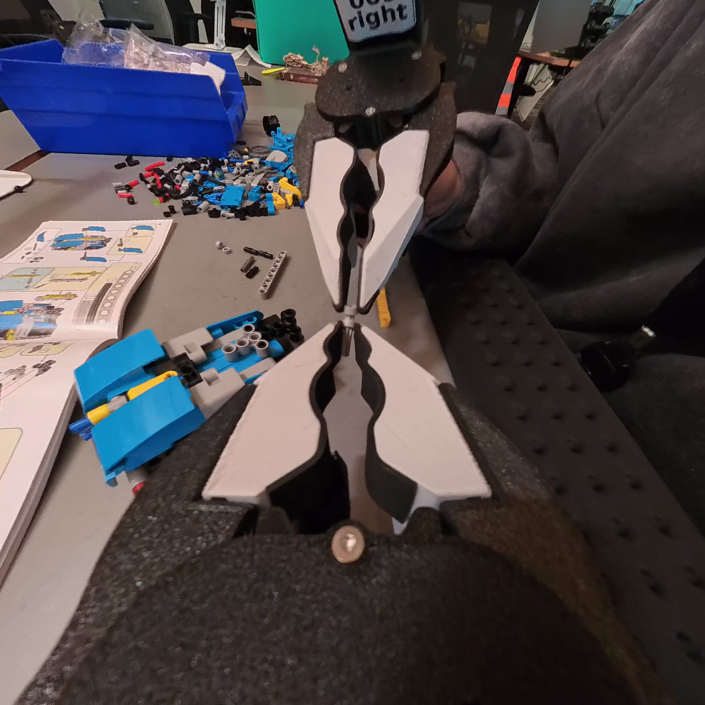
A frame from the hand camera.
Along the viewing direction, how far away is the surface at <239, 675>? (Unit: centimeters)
Around 3.8 cm.
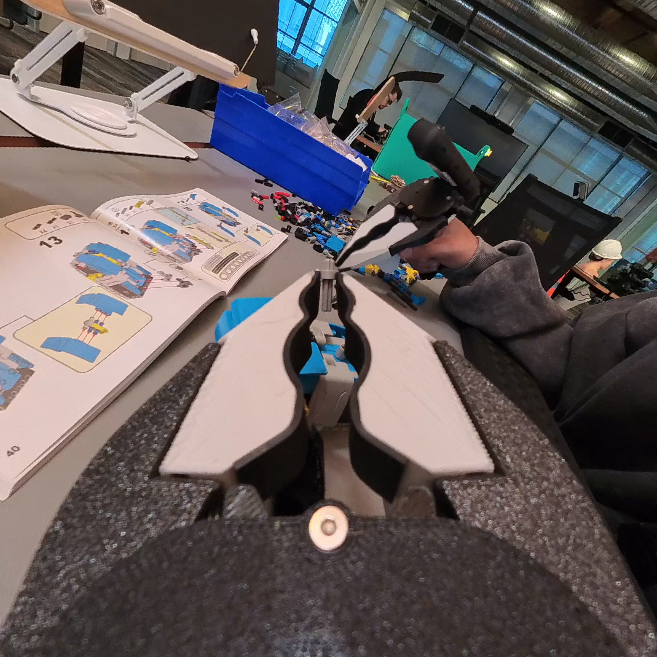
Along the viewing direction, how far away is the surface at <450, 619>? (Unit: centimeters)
Around 4.5 cm.
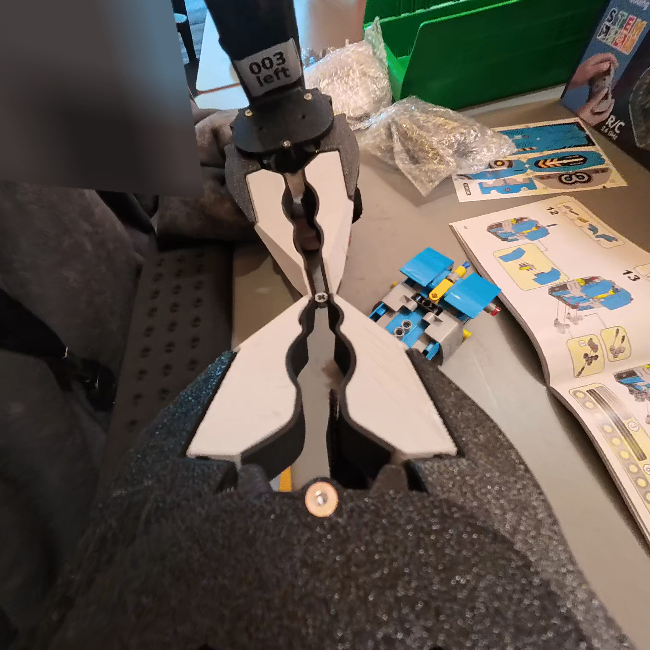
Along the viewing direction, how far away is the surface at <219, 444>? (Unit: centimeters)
Around 6.5 cm.
